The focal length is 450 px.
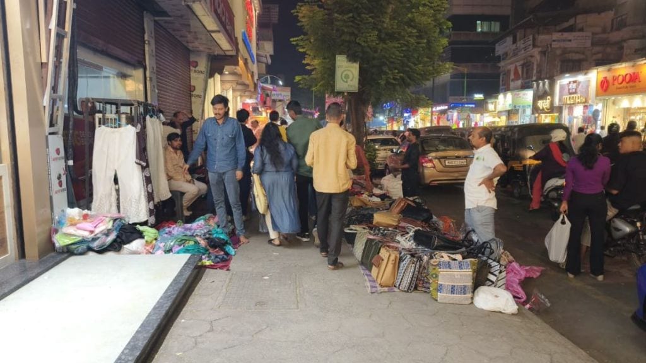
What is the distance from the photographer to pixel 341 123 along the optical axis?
5.96 m

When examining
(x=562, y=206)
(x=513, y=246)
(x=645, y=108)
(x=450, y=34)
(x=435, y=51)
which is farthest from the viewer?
(x=450, y=34)

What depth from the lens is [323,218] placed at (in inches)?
222

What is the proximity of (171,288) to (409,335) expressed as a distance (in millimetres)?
2247

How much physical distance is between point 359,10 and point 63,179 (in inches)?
393

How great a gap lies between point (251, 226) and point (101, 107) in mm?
2975

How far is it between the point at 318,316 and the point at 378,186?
6805 mm

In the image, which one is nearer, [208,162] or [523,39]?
[208,162]

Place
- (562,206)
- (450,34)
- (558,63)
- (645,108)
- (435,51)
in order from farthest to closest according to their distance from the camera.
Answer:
(450,34) → (558,63) → (645,108) → (435,51) → (562,206)

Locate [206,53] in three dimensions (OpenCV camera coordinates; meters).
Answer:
(-3.26, -3.57, 12.60)

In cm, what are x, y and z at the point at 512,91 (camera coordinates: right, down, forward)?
(1503, -718, 3572)

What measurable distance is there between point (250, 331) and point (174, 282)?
109cm

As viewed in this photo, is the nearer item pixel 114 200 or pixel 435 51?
pixel 114 200

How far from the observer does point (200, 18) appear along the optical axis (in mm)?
8438

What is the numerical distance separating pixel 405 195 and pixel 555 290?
381 cm

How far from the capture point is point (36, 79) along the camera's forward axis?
15.6 ft

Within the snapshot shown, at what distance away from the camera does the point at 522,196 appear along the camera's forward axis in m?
12.0

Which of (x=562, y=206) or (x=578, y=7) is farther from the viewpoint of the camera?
(x=578, y=7)

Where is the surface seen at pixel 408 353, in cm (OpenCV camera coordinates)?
(67, 134, 352)

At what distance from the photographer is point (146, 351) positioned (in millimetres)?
3275

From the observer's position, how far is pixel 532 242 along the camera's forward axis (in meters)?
7.44

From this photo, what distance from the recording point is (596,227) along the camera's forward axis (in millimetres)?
5512

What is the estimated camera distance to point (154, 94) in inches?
348
